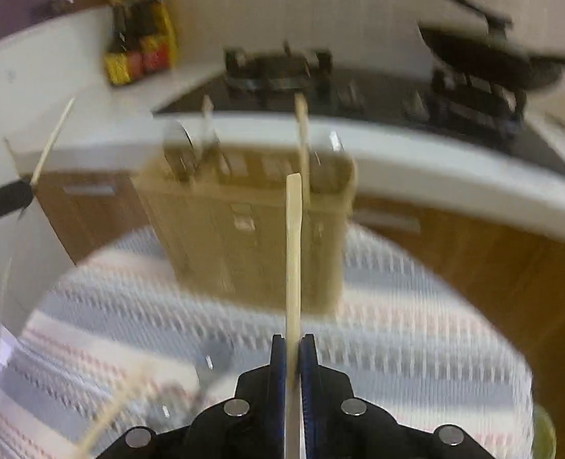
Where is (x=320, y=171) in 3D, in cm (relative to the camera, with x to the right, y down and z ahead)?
(3.1, -5.0, 26.1)

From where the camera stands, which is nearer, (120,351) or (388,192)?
(120,351)

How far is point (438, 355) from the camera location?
0.849 feet

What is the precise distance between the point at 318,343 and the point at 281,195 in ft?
0.493

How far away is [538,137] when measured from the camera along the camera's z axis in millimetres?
464

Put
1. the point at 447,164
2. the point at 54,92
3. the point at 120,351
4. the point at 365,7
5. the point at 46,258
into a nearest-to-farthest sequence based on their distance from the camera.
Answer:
the point at 120,351 → the point at 447,164 → the point at 54,92 → the point at 46,258 → the point at 365,7

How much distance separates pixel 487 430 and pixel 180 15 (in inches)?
45.35

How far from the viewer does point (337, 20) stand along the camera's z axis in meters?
0.715

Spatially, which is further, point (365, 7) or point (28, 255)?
point (365, 7)

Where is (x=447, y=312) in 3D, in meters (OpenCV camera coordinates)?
(0.177, 0.085, 0.293)

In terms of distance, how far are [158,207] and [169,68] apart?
76.3cm

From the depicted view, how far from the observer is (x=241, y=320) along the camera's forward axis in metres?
0.305

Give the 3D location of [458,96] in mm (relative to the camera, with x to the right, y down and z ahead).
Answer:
(334, -270, 504)

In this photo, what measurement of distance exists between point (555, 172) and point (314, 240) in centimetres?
43.1

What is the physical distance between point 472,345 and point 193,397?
0.280 metres

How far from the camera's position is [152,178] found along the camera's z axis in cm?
28.3

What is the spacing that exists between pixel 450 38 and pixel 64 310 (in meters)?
0.709

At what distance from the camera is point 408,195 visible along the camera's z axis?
0.354 m

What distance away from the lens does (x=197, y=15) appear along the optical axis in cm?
77.5

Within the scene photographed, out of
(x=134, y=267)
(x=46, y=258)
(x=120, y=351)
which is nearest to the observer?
(x=120, y=351)

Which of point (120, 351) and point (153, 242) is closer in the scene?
point (120, 351)

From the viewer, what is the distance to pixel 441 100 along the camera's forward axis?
51.2 centimetres

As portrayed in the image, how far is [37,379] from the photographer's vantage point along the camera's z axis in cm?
25.0
